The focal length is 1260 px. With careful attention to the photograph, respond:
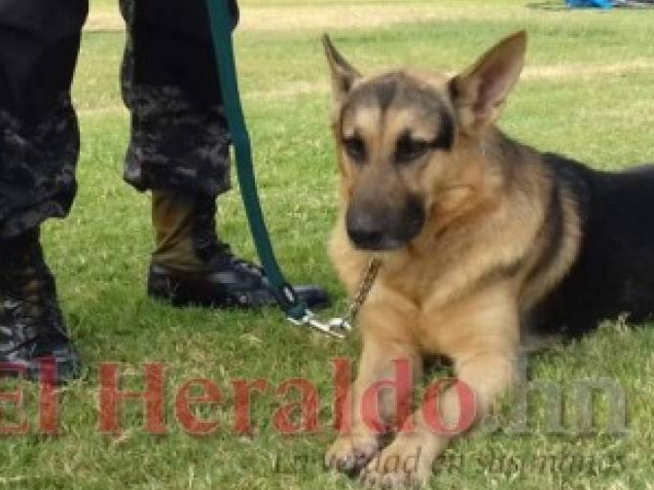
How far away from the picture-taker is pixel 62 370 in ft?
10.4

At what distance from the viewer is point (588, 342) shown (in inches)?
135

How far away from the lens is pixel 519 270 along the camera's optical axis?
10.8ft

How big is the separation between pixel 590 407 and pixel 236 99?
3.63 ft

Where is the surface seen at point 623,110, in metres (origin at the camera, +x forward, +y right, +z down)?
(7.40, 1.75, -0.79)

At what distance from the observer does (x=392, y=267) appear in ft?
10.7

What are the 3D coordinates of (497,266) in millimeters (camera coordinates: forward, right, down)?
(3225, 437, 56)

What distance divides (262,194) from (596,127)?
2264mm

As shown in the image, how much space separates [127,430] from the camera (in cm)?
282

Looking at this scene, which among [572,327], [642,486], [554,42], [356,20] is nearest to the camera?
[642,486]

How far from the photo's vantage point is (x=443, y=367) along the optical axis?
3.32 metres

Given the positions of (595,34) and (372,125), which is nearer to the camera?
(372,125)

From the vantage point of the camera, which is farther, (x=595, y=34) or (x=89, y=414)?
(x=595, y=34)

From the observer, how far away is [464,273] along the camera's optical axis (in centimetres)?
319

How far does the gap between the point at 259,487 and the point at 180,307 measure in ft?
4.55

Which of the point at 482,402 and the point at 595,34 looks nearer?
the point at 482,402

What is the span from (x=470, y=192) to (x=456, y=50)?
24.8ft

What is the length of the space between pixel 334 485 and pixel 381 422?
0.33m

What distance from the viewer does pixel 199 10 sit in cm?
348

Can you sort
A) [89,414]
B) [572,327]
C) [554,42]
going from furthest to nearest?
[554,42] → [572,327] → [89,414]

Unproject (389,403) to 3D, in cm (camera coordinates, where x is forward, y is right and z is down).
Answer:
(295, 15, 37)

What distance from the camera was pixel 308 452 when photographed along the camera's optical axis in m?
2.71

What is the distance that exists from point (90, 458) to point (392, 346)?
0.89 metres
